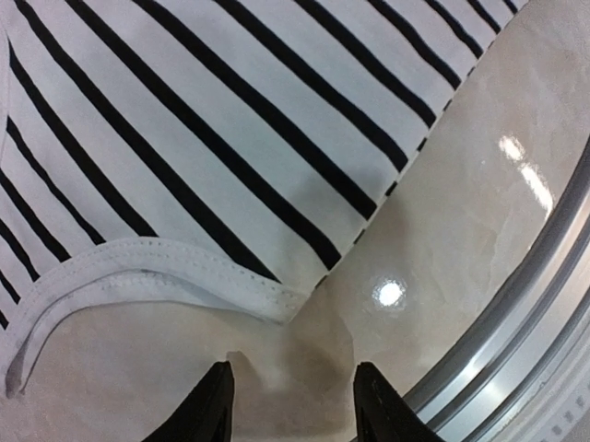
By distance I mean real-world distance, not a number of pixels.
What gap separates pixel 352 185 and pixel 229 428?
0.287 ft

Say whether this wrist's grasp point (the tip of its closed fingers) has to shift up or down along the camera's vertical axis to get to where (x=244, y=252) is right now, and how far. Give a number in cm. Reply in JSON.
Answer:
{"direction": "up", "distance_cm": 4.1}

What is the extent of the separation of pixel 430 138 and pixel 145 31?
4.16 inches

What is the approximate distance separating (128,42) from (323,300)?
11.3 centimetres

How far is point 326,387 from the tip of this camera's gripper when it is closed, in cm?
1.8

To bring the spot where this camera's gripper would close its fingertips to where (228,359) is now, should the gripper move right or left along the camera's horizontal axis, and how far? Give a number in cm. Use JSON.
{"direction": "left", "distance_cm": 2.3}

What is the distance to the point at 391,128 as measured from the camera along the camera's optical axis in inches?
3.74

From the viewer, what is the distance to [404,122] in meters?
0.095

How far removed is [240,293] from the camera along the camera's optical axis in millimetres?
98

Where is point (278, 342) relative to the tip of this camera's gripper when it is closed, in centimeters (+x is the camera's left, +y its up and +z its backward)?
(0.5, 1.0, -0.7)

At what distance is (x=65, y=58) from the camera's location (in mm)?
89

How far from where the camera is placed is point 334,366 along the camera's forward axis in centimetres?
10.1

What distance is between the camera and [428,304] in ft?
0.330

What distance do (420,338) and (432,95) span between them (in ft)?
0.282

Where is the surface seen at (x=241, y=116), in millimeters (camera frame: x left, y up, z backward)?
(16, 31, -93)

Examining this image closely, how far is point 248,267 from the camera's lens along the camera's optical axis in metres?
0.097

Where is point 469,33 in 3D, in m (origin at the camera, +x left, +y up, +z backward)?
(-0.068, 0.070, -0.093)

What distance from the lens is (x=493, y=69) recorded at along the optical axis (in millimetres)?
95

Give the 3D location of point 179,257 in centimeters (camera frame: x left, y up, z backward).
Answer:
(3.7, -1.3, -9.6)

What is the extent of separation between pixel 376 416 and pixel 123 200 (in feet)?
0.328

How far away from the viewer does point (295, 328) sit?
0.327 ft

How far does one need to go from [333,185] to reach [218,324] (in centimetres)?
5.9
